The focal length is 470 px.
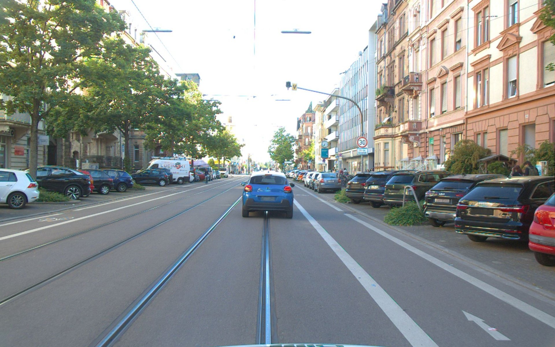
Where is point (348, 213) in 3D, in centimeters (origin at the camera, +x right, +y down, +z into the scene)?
(264, 163, 1855)

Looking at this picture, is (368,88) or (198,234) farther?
(368,88)

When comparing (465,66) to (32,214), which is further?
(465,66)

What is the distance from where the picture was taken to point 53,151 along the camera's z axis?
1560 inches

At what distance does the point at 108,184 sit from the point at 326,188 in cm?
1500

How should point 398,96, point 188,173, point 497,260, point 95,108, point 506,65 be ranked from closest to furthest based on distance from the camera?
point 497,260, point 506,65, point 95,108, point 398,96, point 188,173

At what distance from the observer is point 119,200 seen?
25206 millimetres

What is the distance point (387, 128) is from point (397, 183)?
30106 millimetres

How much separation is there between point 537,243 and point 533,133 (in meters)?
18.1

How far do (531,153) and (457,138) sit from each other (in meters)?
12.8

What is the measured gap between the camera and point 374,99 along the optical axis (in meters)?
59.0

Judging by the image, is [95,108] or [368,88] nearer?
[95,108]

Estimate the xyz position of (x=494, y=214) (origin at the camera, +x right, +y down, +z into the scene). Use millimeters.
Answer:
(4397, 854, 9653)

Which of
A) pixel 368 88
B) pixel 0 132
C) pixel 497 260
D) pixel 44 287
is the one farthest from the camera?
pixel 368 88

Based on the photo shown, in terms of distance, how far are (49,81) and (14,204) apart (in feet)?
18.0

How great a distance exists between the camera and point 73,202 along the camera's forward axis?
2145 centimetres

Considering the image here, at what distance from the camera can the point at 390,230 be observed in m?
13.3

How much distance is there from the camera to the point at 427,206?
13.6 metres

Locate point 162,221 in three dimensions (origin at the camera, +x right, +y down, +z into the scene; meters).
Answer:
(-3.60, 1.45, 14.10)

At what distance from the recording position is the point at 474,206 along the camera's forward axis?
10016 mm

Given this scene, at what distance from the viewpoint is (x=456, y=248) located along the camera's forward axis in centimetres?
1010

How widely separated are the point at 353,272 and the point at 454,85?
2756 cm

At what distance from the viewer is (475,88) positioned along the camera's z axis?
28.7 metres
